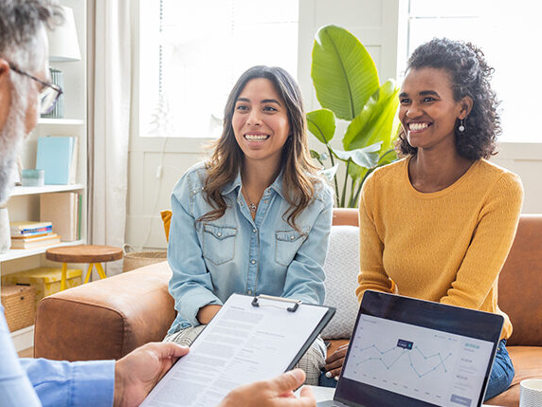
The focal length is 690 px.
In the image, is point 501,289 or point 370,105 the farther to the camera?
point 370,105

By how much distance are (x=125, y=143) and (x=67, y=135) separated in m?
0.36

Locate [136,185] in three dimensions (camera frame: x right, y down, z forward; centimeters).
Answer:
(-82, -11, 422)

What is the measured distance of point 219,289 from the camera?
1.98 metres

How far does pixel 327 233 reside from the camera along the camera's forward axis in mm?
2011

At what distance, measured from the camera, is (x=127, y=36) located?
13.4 feet

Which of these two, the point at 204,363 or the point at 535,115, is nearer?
the point at 204,363

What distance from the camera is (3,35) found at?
742 millimetres

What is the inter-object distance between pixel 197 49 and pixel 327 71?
4.04 ft

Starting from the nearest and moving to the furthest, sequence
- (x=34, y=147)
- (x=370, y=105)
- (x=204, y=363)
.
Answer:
(x=204, y=363) → (x=370, y=105) → (x=34, y=147)

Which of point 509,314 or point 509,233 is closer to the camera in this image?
point 509,233

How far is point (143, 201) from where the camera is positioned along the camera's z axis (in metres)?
4.22

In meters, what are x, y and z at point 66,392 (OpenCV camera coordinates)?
(-0.31, 0.29, 1.04)

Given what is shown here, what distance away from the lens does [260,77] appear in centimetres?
203

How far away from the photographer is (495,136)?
1815 millimetres

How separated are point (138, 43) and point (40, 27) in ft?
11.4

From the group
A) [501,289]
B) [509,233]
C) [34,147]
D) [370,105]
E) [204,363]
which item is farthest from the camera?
[34,147]

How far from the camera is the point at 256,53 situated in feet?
13.6

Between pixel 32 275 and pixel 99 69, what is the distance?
1.26m

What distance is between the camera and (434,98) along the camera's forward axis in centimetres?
174

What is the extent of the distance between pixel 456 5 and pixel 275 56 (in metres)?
1.05

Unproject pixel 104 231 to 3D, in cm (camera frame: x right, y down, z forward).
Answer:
(-99, 17, 410)

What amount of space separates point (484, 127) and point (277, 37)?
2.51m
